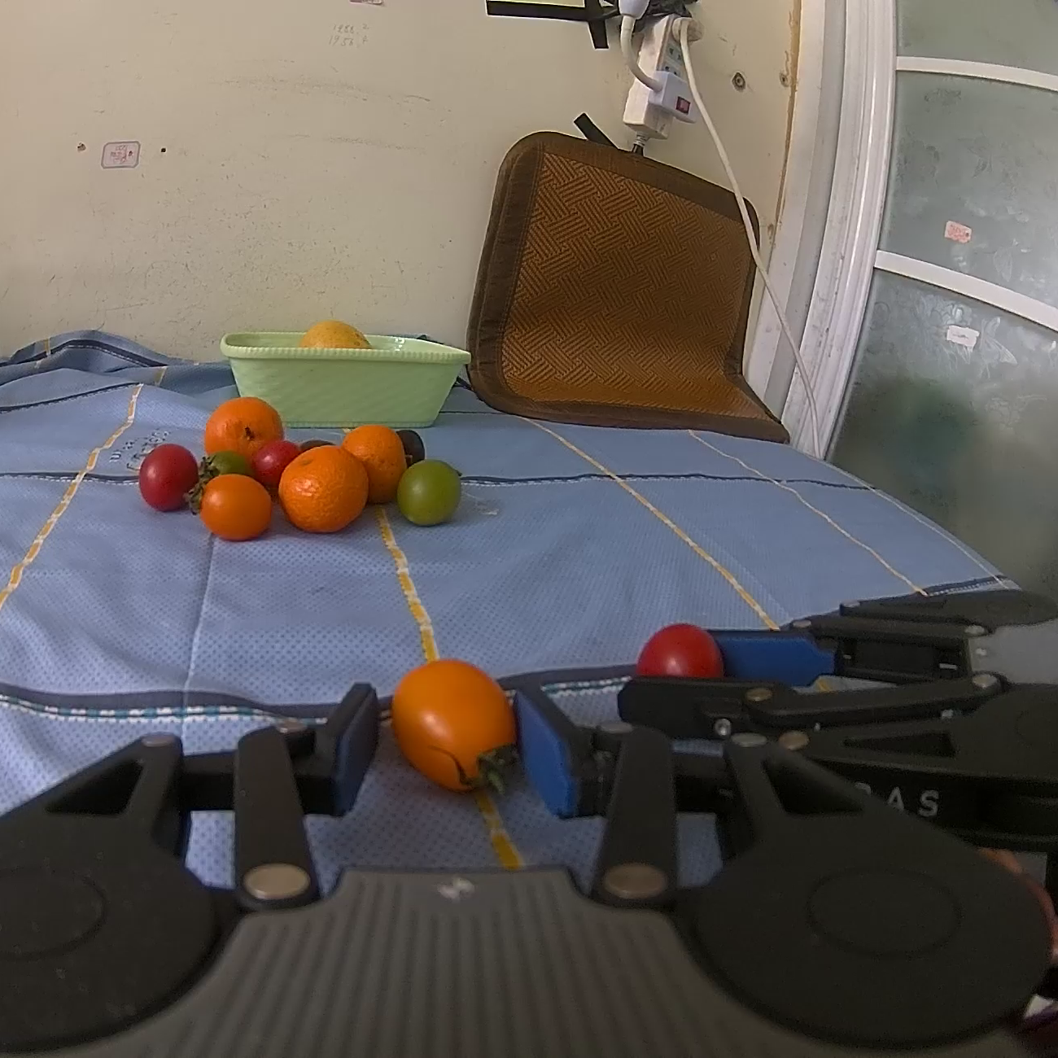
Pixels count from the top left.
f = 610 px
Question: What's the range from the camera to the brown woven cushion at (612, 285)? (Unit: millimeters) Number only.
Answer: 570

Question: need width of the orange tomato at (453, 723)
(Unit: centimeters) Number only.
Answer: 2.9

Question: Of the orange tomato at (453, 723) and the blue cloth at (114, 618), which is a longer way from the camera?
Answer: blue cloth

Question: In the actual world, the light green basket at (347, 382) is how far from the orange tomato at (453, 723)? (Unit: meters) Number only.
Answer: 0.290

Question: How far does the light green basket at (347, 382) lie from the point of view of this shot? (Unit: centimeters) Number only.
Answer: 37.3

